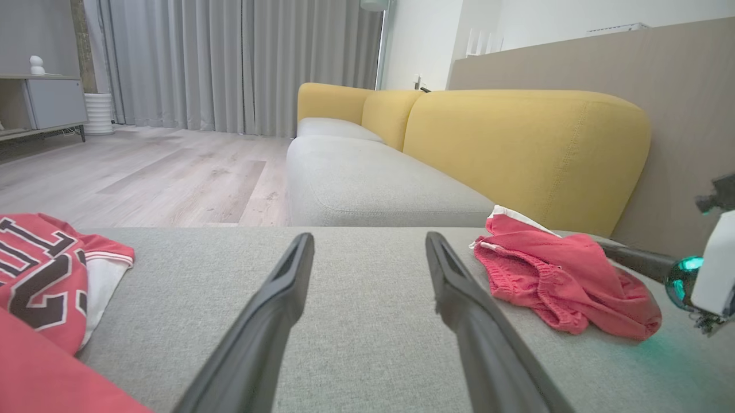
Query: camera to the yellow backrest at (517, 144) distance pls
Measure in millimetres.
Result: Approx. 838 millimetres.
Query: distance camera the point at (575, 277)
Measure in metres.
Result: Approx. 0.28 metres.
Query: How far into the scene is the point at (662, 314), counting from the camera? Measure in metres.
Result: Approx. 0.33 metres.
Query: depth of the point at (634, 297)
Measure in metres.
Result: Approx. 0.27 metres.
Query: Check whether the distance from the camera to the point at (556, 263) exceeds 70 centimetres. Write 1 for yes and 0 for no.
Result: 0
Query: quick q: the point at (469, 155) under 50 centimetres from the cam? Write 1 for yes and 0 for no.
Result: 0
